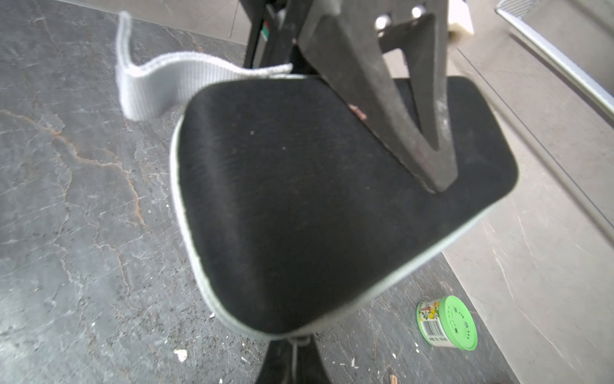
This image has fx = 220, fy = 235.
> How far does pixel (x=94, y=98) lie from the point of view of this shot?
about 0.272 m
> Now find how far pixel (x=429, y=139) is from pixel (x=94, y=98).
about 0.371 m
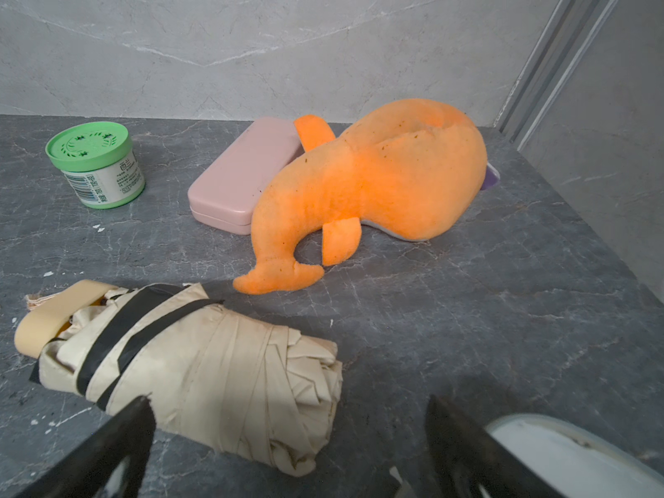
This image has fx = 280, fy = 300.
> How far does pixel (x=10, y=160) lie from the point of view of this shot?
about 0.274 m
> Now find how far pixel (x=472, y=248) is from pixel (x=207, y=342).
about 0.234 m
